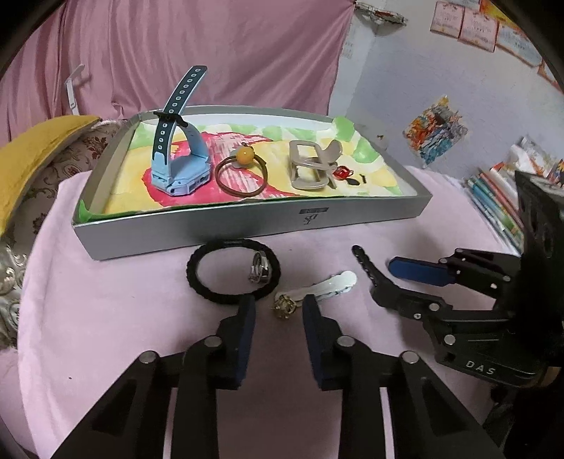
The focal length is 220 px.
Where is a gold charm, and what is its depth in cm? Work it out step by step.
Location: (284, 307)
Opposite edges: (276, 315), (291, 299)
Span in the image = sqrt((291 - 276)^2 + (315 - 299)^2) = 22 px
Actual span: about 1.3 cm
Distance from the camera = focal length * actual span / span in the image = 220 * 1.3 / 22 = 13.0 cm
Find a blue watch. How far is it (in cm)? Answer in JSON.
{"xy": [180, 170], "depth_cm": 16.2}
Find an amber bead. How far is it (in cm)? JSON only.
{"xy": [243, 155], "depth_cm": 19.5}
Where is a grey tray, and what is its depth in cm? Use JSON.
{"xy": [247, 228], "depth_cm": 14.4}
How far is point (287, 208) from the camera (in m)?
0.139
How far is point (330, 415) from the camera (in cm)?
9.1
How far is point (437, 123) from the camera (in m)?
0.720
